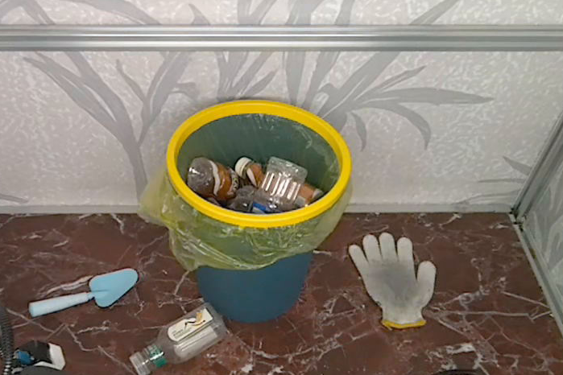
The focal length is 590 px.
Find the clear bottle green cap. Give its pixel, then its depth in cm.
(180, 337), 98.4 cm
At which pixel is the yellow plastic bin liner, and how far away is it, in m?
(200, 241), 0.880 m
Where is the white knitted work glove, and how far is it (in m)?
(403, 286), 1.105 m
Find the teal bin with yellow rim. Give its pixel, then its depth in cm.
(255, 295), 110.5 cm
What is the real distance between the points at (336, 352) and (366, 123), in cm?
44.2
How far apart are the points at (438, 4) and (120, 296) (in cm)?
73.3
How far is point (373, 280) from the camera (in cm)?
112.1
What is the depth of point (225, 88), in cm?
107.1
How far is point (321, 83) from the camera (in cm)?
106.6
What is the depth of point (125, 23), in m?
0.974
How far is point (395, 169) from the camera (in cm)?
122.0
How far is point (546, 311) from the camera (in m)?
1.093
